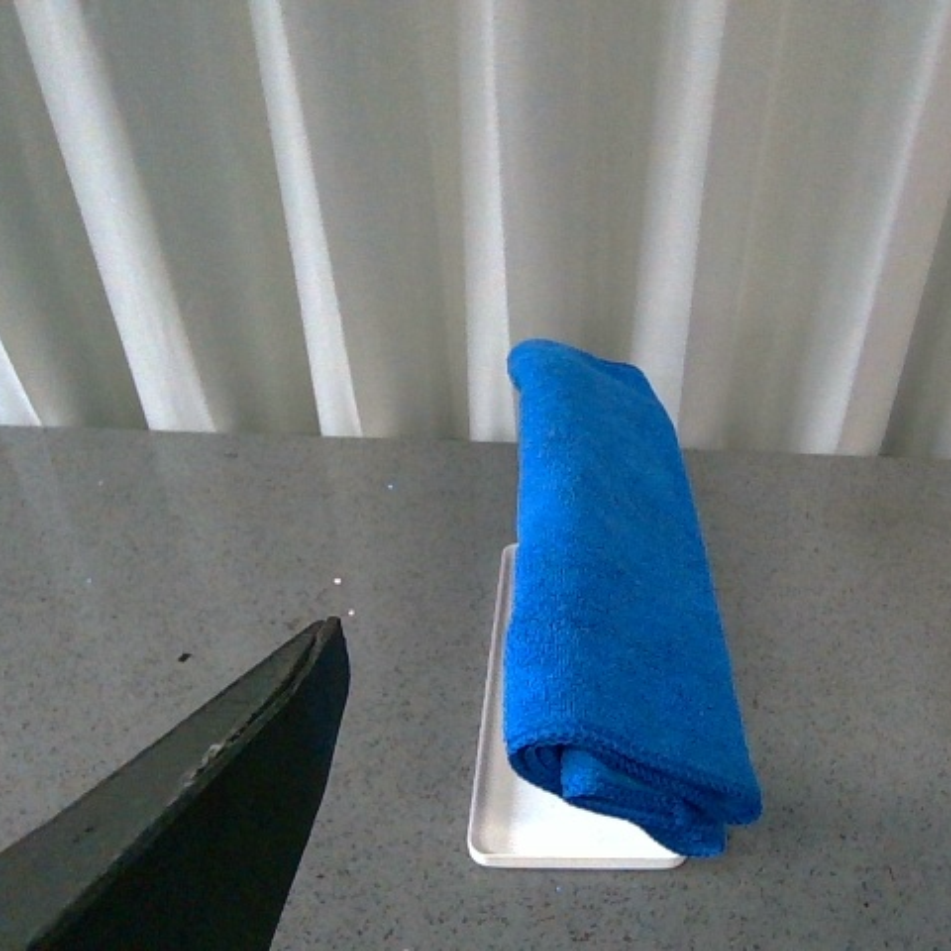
Horizontally, the white tray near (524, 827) is offset from the gripper to the left.
To be level with the blue towel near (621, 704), the gripper must still advance fourteen centimetres.
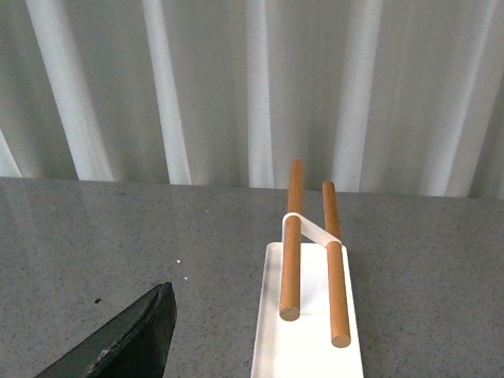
Horizontally, the white tray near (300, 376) is offset from the gripper to the left.
To be level with the white tray, the gripper must still advance nineteen centimetres.
